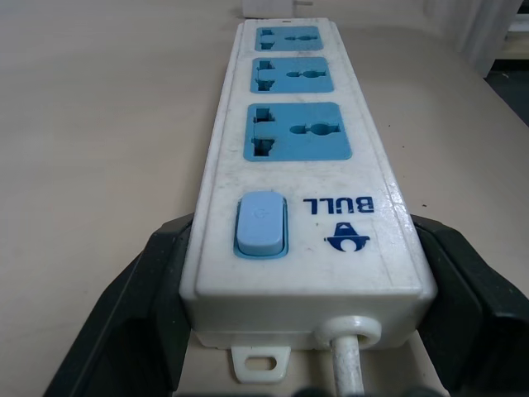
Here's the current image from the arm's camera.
Claim one: the blue switch is bigger than the power strip. Claim two: the power strip is bigger than the blue switch. Which claim is false, claim two or claim one?
Answer: claim one
Suppose the blue switch exactly fills one box and the power strip exactly fills another. Which box holds the power strip, the smaller box or the bigger box?
Answer: the bigger box
